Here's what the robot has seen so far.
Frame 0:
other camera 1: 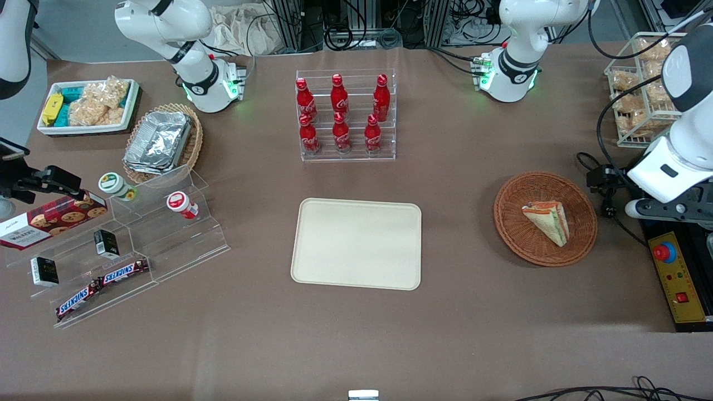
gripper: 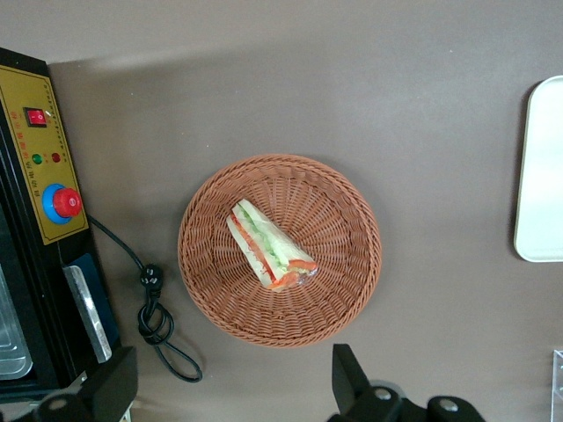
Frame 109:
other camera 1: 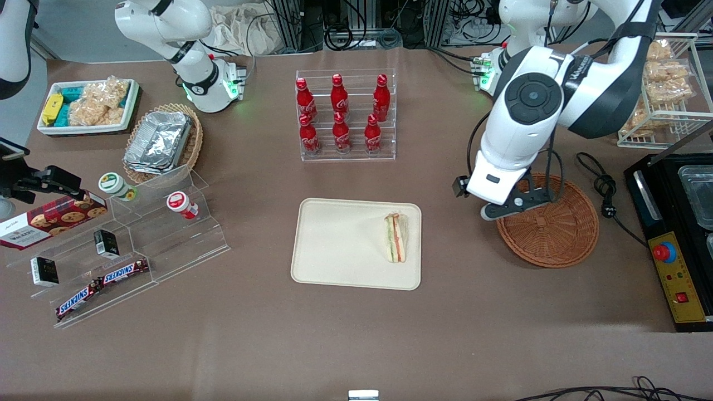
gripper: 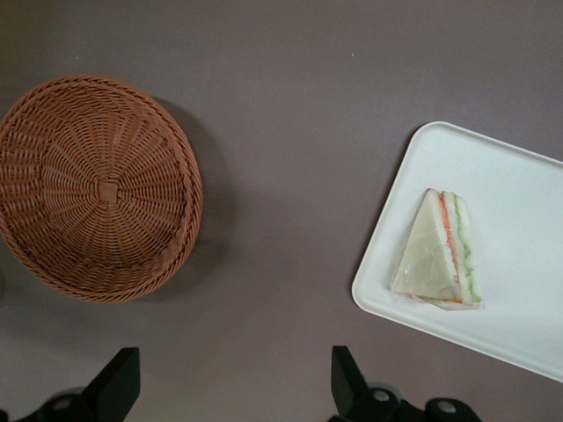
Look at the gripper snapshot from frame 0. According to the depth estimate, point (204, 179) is 0.531 m from the camera.
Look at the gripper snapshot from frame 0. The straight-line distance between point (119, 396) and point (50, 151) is 0.471 m.
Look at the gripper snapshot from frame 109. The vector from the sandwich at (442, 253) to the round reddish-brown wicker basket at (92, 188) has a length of 0.461 m.
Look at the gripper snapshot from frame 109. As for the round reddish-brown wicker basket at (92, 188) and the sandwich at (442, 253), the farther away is the round reddish-brown wicker basket.
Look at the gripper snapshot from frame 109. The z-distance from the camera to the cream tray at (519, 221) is 0.434 m.
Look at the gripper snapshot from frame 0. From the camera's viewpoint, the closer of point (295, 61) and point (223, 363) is point (295, 61).
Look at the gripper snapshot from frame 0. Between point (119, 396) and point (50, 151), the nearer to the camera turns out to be point (119, 396).
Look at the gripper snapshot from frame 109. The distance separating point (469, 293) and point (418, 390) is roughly 0.217 m.
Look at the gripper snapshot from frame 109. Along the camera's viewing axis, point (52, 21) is 0.460 m out.
